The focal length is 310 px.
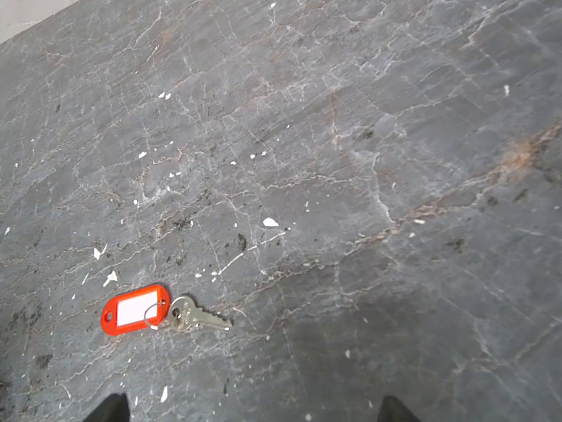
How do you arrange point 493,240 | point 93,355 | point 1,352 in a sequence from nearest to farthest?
point 493,240, point 93,355, point 1,352

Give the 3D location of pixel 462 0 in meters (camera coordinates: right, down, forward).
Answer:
(0.106, -0.116, 0.205)

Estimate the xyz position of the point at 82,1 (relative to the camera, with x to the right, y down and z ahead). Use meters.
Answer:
(-0.245, -0.240, 0.378)

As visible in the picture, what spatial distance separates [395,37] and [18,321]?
0.308 meters

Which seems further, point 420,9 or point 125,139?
point 125,139

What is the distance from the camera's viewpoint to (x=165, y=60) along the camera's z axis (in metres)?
0.273

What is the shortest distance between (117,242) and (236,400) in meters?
0.126

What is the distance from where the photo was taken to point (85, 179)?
0.789 ft

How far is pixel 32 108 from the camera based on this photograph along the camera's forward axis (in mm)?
311

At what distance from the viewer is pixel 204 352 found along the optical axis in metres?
0.157

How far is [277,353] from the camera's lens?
0.148m

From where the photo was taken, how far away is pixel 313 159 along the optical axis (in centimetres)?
18.8

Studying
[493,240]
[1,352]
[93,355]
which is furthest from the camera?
[1,352]

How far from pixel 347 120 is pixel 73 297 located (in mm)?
206

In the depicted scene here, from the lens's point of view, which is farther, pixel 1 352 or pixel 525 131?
pixel 1 352

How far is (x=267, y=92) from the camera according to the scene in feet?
0.726

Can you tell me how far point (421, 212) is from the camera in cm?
15.8

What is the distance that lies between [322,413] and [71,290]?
0.576ft

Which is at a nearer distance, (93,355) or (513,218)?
(513,218)

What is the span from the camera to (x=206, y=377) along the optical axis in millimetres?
152

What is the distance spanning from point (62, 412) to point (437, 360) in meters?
0.199

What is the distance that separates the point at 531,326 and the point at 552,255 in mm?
29

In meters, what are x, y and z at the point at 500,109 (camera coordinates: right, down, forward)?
(0.107, -0.046, 0.169)
